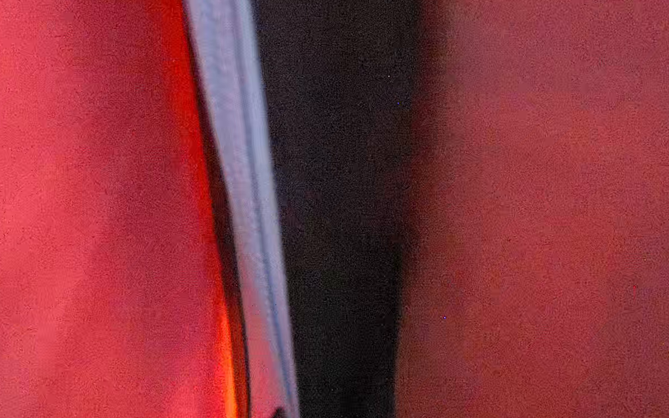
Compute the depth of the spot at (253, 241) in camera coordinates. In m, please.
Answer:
Around 0.085 metres.
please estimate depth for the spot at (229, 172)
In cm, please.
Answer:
Somewhere near 8.8 centimetres.
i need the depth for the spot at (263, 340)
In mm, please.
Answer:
Roughly 88 millimetres.
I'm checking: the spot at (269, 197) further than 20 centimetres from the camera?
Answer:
No
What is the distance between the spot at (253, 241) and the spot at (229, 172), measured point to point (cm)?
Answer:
~1.7 centimetres
